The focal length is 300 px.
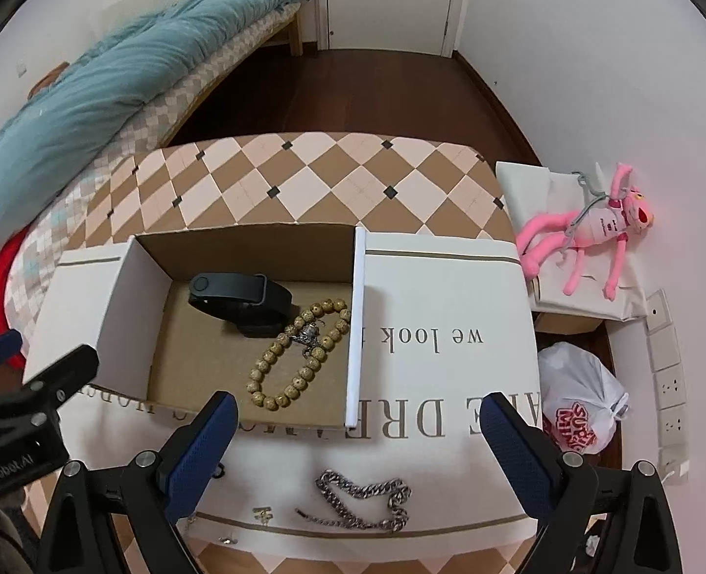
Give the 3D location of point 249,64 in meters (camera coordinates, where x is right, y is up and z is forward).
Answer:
(-0.689, 1.498, 1.529)

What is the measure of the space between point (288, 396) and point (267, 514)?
0.09 metres

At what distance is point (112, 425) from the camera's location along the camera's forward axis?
0.593 feet

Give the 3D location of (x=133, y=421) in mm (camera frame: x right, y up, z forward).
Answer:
(-185, -108, 185)

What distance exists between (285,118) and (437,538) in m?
1.37

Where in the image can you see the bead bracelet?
[296,349]

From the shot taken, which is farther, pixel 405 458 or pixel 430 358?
pixel 430 358

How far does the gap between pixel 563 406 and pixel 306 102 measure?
57.44 inches

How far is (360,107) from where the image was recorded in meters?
1.17

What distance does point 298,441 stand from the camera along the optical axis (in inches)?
7.37

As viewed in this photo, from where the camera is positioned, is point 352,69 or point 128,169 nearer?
point 128,169

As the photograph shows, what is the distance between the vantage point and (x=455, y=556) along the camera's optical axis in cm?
14.2

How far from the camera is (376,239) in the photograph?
267mm

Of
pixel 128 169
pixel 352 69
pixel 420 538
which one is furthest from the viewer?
pixel 352 69

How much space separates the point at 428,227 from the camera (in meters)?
0.27

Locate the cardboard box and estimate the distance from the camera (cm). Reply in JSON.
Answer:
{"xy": [242, 250], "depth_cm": 20.8}

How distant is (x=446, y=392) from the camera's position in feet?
0.67

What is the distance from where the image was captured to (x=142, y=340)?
0.20 metres

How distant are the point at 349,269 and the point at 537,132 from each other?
3.763ft

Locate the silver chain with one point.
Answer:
[364,500]
